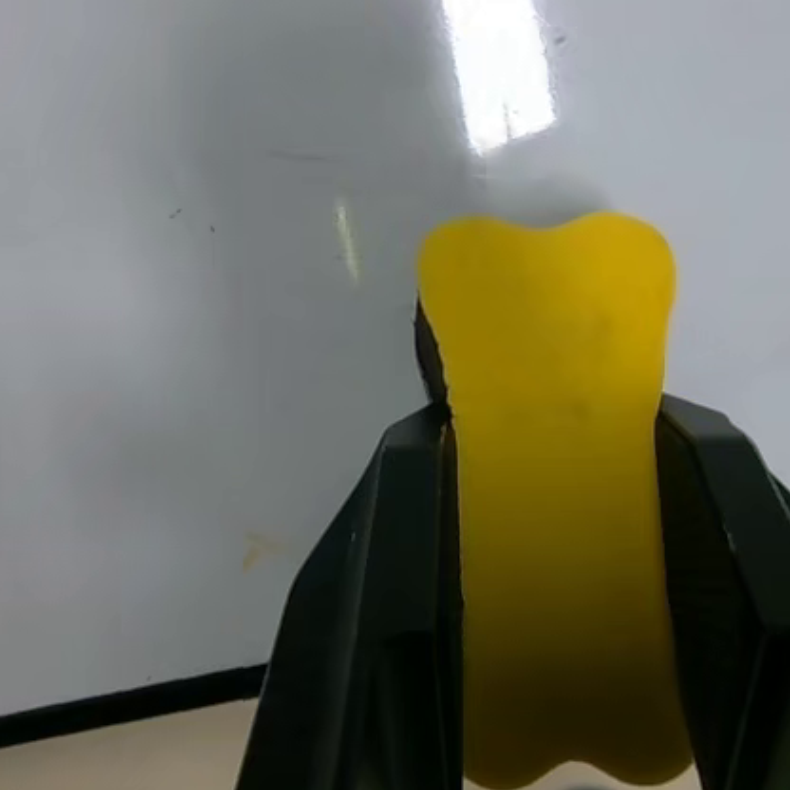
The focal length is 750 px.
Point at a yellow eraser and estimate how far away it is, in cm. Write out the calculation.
Location: (547, 318)
Edges: (544, 230), (563, 761)
Apparent span = sqrt((563 - 544)^2 + (761 - 230)^2) = 531 px
Real span: about 5.9 cm
Depth = focal length * real span / apparent span = 750 * 5.9 / 531 = 8.3 cm
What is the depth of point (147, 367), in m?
0.11
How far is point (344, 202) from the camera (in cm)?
11.2
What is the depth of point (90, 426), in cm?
11.2
